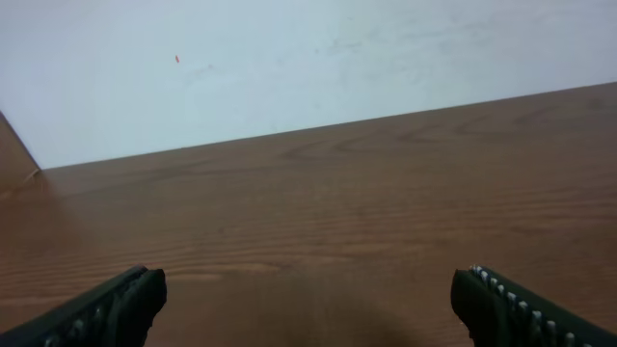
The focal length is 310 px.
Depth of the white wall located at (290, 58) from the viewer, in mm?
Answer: 529mm
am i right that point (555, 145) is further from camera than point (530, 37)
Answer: nope
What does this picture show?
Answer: It shows a bare brown wood-grain surface in front of a plain pale background, with two dark gripper fingers reaching in from the bottom corners.
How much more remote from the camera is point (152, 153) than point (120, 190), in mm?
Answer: 105mm
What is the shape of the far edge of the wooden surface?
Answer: The far edge is a straight line.
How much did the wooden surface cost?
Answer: Can't tell from the photo.
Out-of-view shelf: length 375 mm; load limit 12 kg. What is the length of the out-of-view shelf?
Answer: The shelf is 375 mm long.
